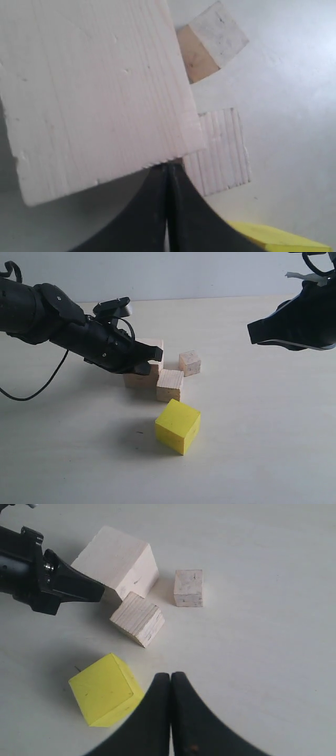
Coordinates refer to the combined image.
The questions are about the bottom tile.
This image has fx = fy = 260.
The end effector points straight at the large cube at <118, 564> after shifting 6 cm left and 2 cm up.
The approach depth from the fingertips to the large cube at <118, 564> is about 24 cm.
